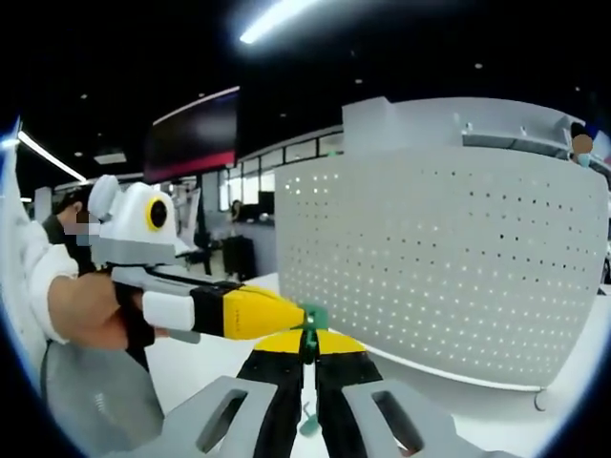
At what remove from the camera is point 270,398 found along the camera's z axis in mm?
47

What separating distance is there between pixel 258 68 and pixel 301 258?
8.903ft

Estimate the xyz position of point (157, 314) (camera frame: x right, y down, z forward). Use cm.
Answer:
(-8.4, 4.3, 8.2)

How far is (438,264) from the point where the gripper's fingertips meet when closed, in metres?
0.21

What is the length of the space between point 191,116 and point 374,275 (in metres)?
0.90

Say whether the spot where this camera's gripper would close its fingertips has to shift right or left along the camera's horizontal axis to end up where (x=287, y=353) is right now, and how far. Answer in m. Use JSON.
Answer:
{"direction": "left", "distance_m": 0.021}

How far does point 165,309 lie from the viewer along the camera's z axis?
0.277ft

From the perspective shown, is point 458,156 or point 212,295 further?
point 458,156

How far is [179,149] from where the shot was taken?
67.1cm

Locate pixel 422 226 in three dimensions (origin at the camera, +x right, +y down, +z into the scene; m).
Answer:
(0.164, -0.014, 0.260)

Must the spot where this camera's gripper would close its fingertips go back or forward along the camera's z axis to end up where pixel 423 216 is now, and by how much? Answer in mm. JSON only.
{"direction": "forward", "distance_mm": 129}

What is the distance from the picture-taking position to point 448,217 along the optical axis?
0.23m

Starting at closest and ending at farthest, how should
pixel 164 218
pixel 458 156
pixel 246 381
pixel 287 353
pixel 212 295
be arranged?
pixel 246 381 → pixel 287 353 → pixel 212 295 → pixel 164 218 → pixel 458 156

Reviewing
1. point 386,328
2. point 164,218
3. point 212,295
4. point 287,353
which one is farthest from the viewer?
point 386,328

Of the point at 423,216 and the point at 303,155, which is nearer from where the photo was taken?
the point at 423,216

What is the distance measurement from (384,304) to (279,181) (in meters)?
0.36

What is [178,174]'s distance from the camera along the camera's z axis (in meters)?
0.69

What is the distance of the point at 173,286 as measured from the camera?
94mm

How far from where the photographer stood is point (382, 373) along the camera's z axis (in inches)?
11.03

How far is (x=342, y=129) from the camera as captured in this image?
3.31 meters

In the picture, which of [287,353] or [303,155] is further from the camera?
[303,155]

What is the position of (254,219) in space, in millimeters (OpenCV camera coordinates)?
(-745, -227, 2687)

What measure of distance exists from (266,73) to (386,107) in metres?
1.70

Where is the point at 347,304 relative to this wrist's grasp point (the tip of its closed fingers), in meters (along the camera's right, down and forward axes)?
(0.063, 0.079, 0.250)

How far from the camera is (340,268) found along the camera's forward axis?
1.244 feet

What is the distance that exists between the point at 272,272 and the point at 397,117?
271.2 cm

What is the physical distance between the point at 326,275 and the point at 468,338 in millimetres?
297
